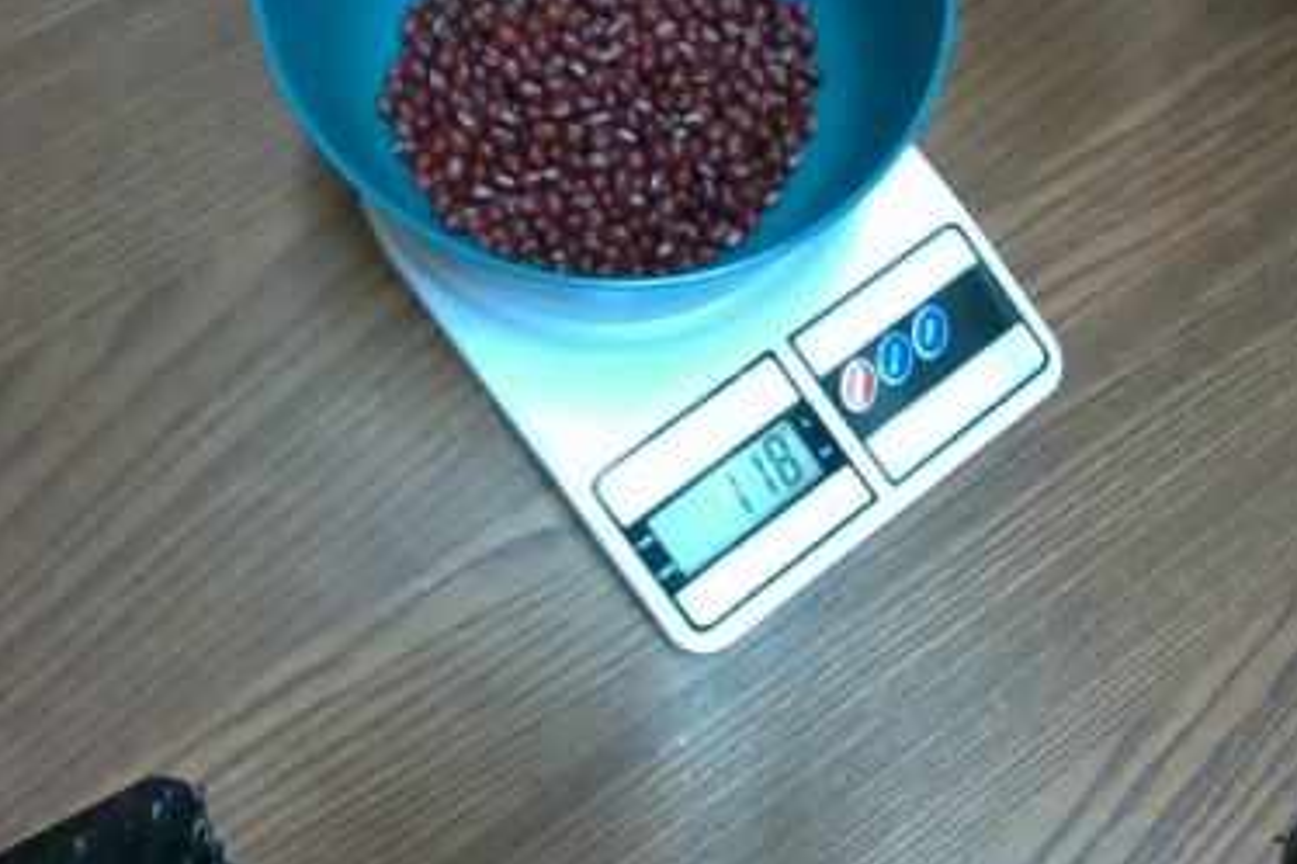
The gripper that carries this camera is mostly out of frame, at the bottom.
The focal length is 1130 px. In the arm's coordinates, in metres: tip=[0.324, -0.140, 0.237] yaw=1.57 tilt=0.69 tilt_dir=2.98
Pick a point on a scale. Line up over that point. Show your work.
Scale: pixel (743, 411)
Going straight down, the gripper lands at: (652, 744)
Error right in the image ≈ 0.023 m
Error up in the image ≈ 0.097 m
Image right, in the arm's axes = (cos(yaw), sin(yaw)) = (cos(1.57), sin(1.57)) = (0.001, 1.000)
Image up, in the arm's axes = (-sin(yaw), cos(yaw)) = (-1.000, 0.001)
Move = error right × image right + error up × image up = 0.023 × (0.001, 1.000) + 0.097 × (-1.000, 0.001) = (-0.097, 0.023) m
New position = tip + move = (0.324, -0.140) + (-0.097, 0.023) = (0.227, -0.117) m
Length of the move = √((-0.097)² + 0.023²) = 0.100 m
Already lined up (within 0.02 m)? 0.100 ≥ 0.02, so no
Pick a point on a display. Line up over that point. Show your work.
Display: pixel (768, 473)
Going straight down, the gripper lands at: (652, 744)
Error right in the image ≈ 0.030 m
Error up in the image ≈ 0.079 m
Image right, in the arm's axes = (cos(yaw), sin(yaw)) = (cos(1.57), sin(1.57)) = (0.001, 1.000)
Image up, in the arm's axes = (-sin(yaw), cos(yaw)) = (-1.000, 0.001)
Move = error right × image right + error up × image up = 0.030 × (0.001, 1.000) + 0.079 × (-1.000, 0.001) = (-0.079, 0.030) m
New position = tip + move = (0.324, -0.140) + (-0.079, 0.030) = (0.245, -0.110) m
Length of the move = √((-0.079)² + 0.030²) = 0.085 m
Already lined up (within 0.02 m)? 0.085 ≥ 0.02, so no
